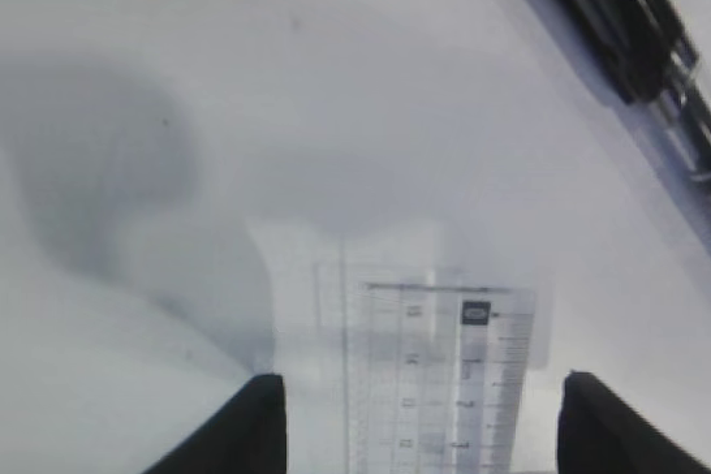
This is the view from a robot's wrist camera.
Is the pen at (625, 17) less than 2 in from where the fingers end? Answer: No.
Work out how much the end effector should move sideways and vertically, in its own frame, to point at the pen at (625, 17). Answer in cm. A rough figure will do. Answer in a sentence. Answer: To center the pen at (625, 17) on the tool axis, the gripper moves 3 cm right and 7 cm up.
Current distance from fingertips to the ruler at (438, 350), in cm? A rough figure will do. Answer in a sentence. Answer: The ruler at (438, 350) lies roughly 2 cm from the fingertips.
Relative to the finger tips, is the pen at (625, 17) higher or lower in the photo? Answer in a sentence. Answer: In the photo, the pen at (625, 17) appears higher than the finger tips.
